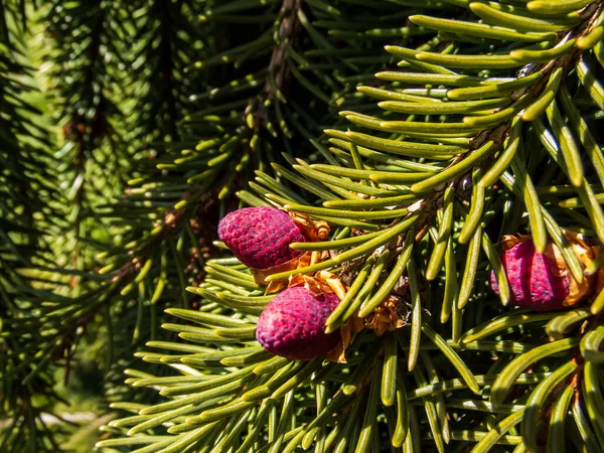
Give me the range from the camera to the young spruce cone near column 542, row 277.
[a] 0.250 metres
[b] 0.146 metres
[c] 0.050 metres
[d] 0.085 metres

[b]

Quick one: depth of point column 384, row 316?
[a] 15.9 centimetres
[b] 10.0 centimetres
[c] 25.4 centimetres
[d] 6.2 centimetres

[a]

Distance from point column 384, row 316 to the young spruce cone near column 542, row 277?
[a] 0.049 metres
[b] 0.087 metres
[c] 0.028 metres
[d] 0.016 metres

[c]

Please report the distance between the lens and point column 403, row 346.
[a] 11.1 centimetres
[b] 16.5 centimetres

[b]

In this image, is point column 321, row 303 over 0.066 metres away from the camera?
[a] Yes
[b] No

[a]

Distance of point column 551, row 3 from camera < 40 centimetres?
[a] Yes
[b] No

[a]

